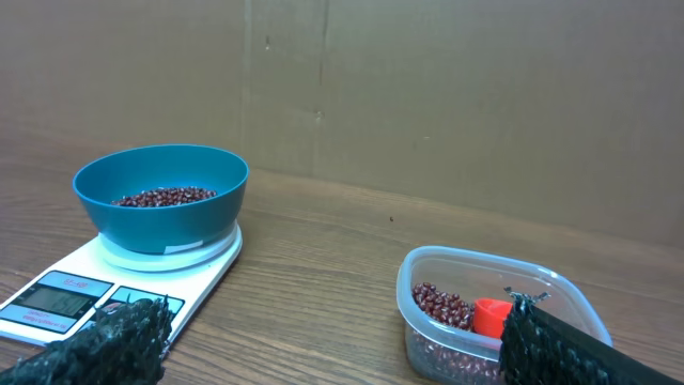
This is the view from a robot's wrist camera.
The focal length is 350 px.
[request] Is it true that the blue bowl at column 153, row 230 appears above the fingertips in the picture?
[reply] Yes.
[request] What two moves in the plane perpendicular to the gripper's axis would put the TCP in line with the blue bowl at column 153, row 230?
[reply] To line the gripper up with the blue bowl at column 153, row 230 in its own frame, it should move 16.7 cm to the left and 8.9 cm down.
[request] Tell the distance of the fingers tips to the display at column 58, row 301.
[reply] Measured from the fingertips, the display at column 58, row 301 is 32.7 cm away.
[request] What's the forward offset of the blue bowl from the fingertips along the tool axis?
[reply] The blue bowl lies ahead of the gripper tips, along the gripper axis, by 19.2 cm.
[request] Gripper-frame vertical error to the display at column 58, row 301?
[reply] For the arm to point straight at the display at column 58, row 301, its up/down shift in the gripper's own frame is 14.2 cm down.
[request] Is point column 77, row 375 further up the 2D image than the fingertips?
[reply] No.
